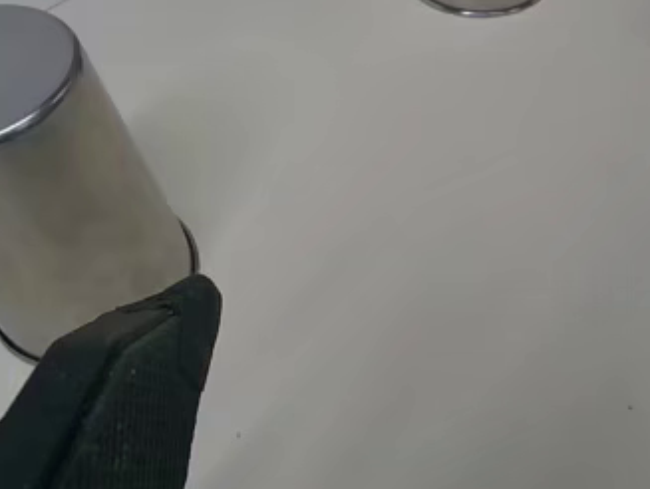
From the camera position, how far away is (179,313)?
0.092 m

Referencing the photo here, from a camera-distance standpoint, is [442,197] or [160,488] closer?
[160,488]

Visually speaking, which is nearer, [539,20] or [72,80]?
[72,80]

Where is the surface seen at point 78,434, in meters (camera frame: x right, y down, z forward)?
(-0.020, 0.016, 0.068)

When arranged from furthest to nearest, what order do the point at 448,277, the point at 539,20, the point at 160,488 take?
the point at 539,20 > the point at 448,277 > the point at 160,488

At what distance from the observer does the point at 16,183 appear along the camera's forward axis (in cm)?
17.9

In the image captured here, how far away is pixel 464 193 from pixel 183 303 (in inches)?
6.29

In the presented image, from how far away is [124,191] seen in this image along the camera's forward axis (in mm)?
203

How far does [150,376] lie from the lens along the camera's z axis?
81mm

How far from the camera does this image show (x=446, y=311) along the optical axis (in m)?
0.216

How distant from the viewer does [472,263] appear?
0.738 feet

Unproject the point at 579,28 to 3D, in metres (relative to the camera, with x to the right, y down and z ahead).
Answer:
(0.093, -0.080, 0.279)

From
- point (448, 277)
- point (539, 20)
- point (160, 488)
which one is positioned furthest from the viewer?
point (539, 20)

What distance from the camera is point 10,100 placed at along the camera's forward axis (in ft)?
0.570

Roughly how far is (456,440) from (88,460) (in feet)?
0.446

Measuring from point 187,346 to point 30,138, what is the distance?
0.326ft

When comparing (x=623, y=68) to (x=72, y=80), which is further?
(x=623, y=68)

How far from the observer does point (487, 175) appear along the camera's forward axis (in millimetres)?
245

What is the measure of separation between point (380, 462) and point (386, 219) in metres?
0.078

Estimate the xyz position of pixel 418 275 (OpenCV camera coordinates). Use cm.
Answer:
(2.7, 0.9, 22.5)

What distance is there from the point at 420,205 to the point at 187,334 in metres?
0.156

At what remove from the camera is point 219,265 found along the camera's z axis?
23.7 cm
